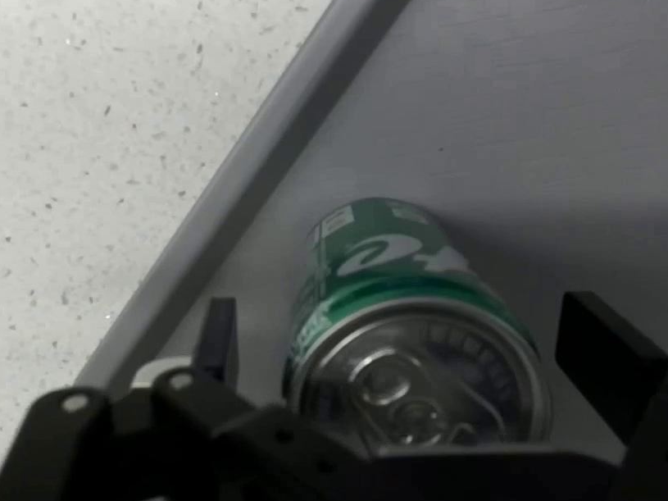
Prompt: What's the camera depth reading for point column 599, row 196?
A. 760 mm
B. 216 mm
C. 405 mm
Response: B

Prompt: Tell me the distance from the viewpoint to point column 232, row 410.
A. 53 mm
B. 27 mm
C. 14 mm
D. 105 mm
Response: D

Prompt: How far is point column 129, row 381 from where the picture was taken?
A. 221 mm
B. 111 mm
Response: A

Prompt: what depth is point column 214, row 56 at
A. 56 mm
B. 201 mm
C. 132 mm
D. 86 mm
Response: B

